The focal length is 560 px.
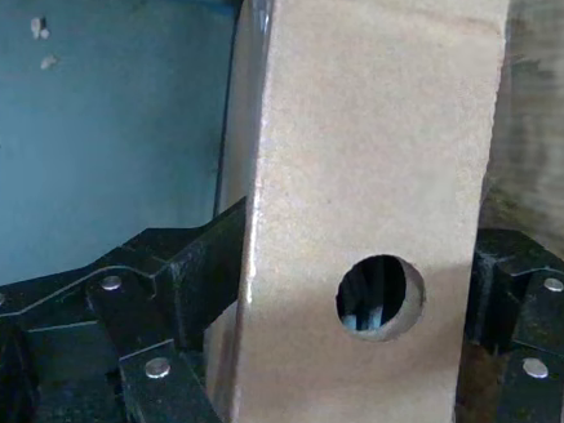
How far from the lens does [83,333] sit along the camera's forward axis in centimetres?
10.3

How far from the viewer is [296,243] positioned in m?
0.119

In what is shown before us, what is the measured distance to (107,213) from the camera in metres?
0.282

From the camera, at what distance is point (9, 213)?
0.900 ft

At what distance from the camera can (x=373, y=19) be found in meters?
0.115

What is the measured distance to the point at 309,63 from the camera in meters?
0.115

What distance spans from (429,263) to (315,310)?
27 millimetres

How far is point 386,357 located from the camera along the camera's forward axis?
0.407ft

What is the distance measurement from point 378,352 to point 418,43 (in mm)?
67

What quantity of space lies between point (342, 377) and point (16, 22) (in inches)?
8.77

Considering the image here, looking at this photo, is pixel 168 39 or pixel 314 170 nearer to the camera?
pixel 314 170

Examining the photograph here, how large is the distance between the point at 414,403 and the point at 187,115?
19.5cm

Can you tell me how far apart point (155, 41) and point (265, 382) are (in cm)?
19.5

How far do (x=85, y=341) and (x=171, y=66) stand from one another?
0.194 meters

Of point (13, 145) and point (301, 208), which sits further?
point (13, 145)

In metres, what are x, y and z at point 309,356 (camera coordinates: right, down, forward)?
(0.006, 0.031, 0.122)

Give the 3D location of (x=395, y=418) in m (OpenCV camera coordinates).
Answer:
(0.025, 0.046, 0.126)

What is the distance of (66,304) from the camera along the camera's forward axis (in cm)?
10.8

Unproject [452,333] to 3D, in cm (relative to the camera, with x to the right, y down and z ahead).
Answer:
(3.8, 2.7, 12.5)

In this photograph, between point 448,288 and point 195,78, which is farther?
point 195,78

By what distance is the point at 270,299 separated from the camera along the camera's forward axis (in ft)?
0.394
